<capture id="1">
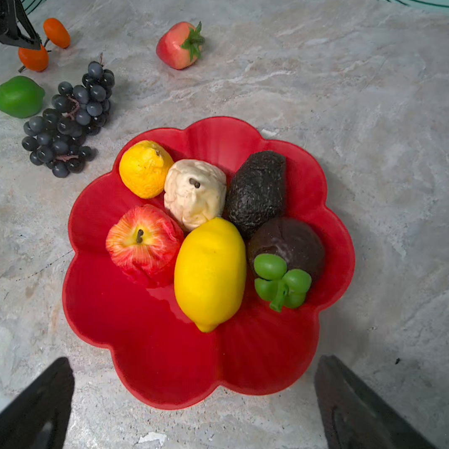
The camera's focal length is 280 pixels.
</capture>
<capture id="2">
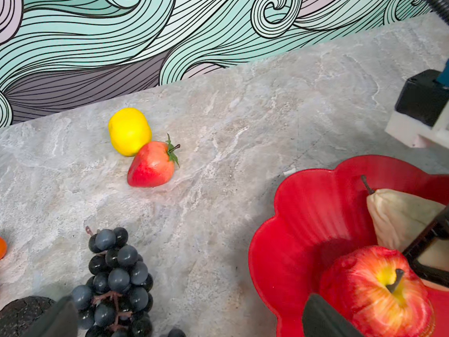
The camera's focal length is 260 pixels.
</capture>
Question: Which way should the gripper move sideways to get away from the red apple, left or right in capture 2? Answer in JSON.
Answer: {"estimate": "left"}

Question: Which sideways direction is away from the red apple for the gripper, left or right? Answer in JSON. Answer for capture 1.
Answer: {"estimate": "right"}

